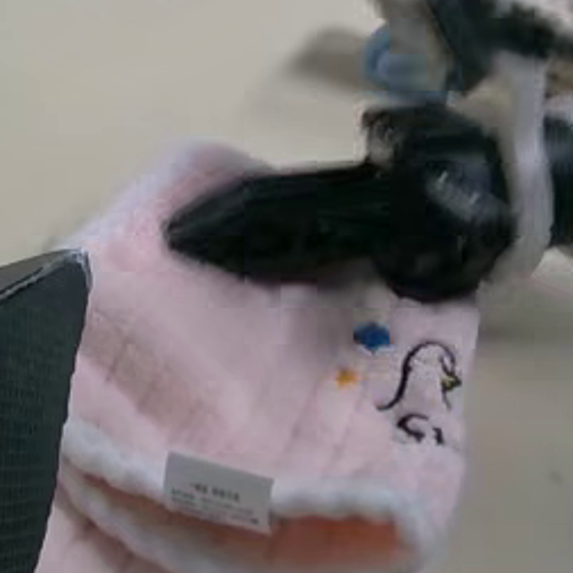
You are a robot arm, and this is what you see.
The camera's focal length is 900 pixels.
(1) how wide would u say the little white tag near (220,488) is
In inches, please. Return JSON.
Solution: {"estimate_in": 0.5}
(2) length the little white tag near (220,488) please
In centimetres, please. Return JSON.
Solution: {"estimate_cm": 2.4}
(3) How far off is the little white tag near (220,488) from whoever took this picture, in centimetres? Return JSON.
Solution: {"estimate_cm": 19.6}
